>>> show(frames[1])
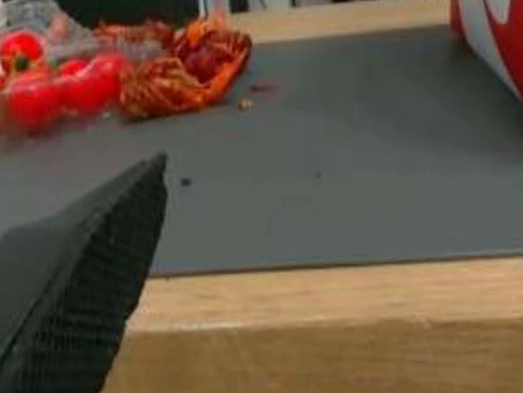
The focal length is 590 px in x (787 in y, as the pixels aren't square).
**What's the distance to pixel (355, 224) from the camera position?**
8.9 in

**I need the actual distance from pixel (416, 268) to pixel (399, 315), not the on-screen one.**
1.0 in

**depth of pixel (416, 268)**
7.6 in

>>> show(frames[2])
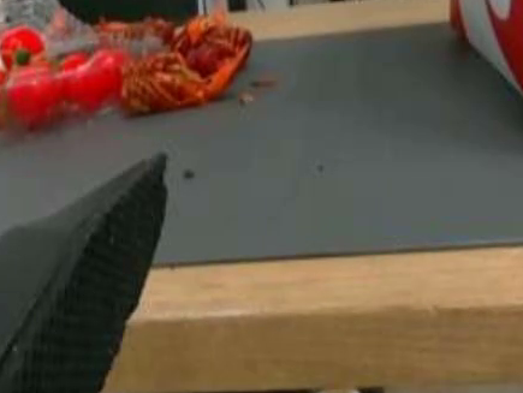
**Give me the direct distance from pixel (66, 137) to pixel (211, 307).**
9.0 in

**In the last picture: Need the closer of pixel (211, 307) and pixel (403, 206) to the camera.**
Pixel (211, 307)

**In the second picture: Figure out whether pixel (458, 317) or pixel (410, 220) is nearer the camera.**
Pixel (458, 317)

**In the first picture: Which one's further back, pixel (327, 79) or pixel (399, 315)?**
Pixel (327, 79)

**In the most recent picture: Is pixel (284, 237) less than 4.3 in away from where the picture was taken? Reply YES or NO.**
NO

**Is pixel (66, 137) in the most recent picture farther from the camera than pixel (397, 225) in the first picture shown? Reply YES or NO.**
YES

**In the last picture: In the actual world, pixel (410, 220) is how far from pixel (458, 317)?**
2.0 in

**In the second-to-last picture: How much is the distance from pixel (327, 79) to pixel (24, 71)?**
8.1 in

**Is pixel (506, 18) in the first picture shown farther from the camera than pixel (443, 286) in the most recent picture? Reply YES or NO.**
YES

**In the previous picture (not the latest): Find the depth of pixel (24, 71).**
16.2 in

